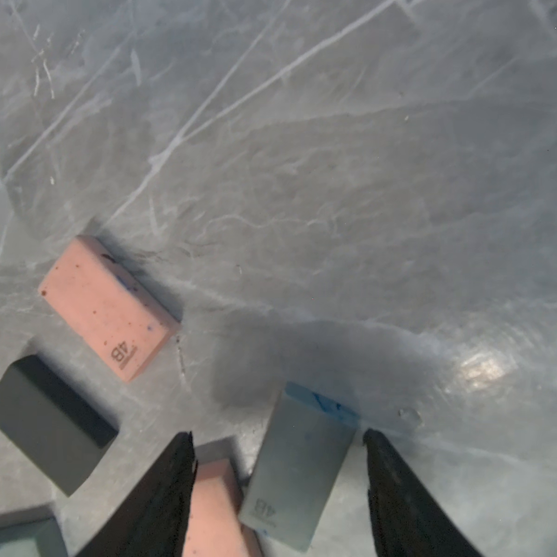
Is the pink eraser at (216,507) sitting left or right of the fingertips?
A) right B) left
B

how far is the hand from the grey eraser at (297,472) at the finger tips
1.3 centimeters.

